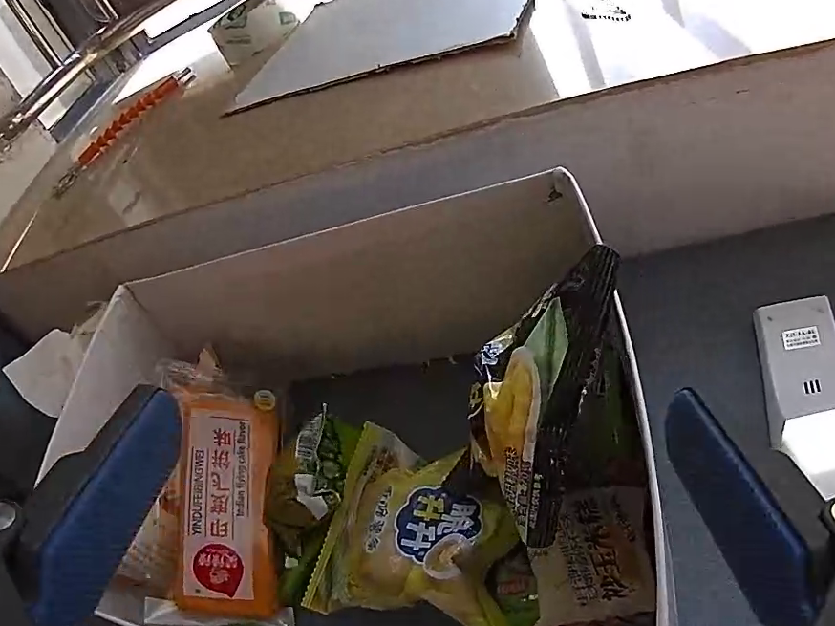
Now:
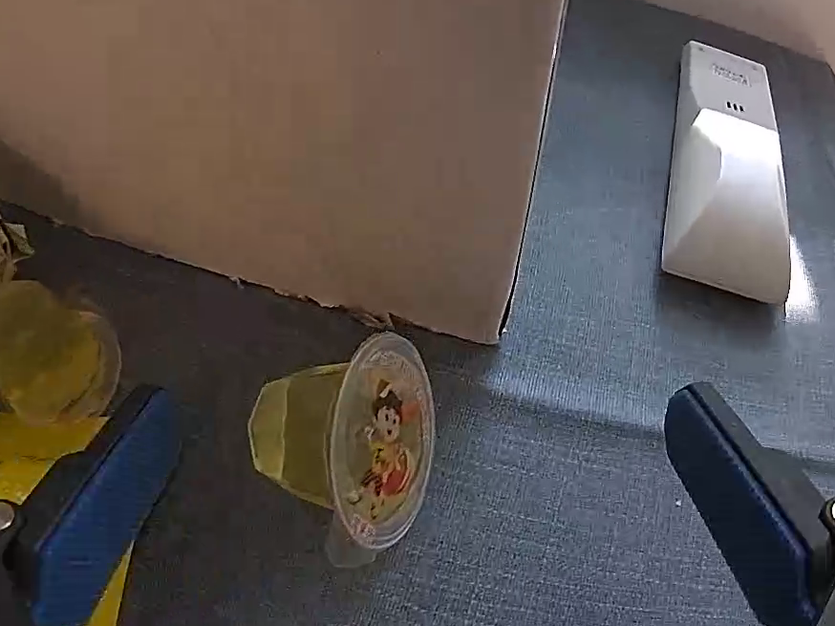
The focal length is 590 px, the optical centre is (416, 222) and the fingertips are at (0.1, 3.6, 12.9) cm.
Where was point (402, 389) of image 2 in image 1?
out of view
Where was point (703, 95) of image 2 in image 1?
[783, 392]
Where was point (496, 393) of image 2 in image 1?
out of view
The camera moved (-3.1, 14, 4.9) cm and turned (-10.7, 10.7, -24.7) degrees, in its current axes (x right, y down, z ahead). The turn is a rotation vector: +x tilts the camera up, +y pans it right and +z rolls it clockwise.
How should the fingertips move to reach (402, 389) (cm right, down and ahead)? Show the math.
Same point in image 1: out of view, so can't triangulate
Depth ~ 12.5 cm
Right of the camera = (x - centre x) * depth / focal length = (402 - 416) * 12.5 / 590 = -0.3 cm
Down from the camera = (y - centre y) * depth / focal length = (389 - 222) * 12.5 / 590 = 3.5 cm
Offset = (right, down, depth) - fingertips = (-0.3, 3.5, 12.5) - (0.1, 3.6, 12.9) = (-0.4, -0.1, -0.4) cm
Between the fingers? yes
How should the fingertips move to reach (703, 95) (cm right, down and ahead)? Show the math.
Same point in image 1: (783, 392)
Lens distortion: too large to triangulate
Depth ~ 21.9 cm
Right of the camera ~ 11.9 cm
Down from the camera ~ -5.3 cm
Offset = (right, down, depth) - fingertips = (11.9, -5.3, 21.9) - (0.1, 3.6, 12.9) = (11.8, -8.9, 9.0) cm
Between the fingers? no
